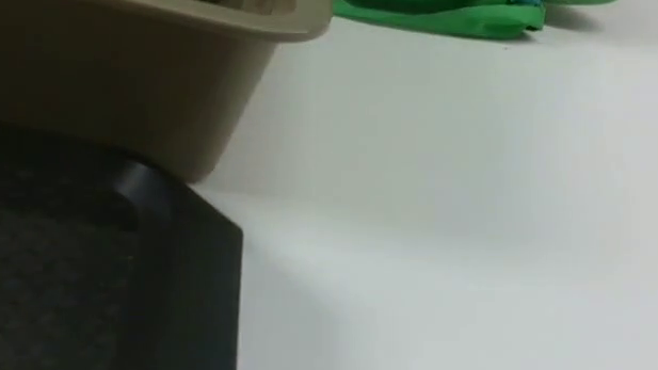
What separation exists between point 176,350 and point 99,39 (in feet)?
0.39

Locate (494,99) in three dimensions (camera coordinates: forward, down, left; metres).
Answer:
(0.502, -0.043, -0.084)

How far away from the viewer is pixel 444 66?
0.53 m

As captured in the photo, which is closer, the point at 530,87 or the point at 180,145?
the point at 180,145

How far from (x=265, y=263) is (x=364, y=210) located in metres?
0.06

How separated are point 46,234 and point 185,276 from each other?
0.193 ft

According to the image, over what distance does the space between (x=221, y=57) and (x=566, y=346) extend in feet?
0.52

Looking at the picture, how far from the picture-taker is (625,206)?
43.4 centimetres

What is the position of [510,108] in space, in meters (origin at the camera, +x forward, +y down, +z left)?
(0.497, -0.039, -0.092)

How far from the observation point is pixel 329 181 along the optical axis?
1.328 feet

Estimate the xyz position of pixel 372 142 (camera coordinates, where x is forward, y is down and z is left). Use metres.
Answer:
(0.438, -0.019, -0.020)

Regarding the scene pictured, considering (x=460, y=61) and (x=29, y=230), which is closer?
(x=29, y=230)

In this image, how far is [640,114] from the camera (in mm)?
520

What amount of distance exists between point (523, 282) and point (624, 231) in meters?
0.07

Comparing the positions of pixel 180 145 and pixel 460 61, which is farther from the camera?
pixel 460 61

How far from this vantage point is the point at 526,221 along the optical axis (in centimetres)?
40.8

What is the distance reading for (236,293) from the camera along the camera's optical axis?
311 mm

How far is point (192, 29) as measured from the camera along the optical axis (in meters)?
0.33

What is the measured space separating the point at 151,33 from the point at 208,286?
0.09m

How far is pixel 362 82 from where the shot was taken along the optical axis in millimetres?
489

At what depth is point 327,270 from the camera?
0.35 m
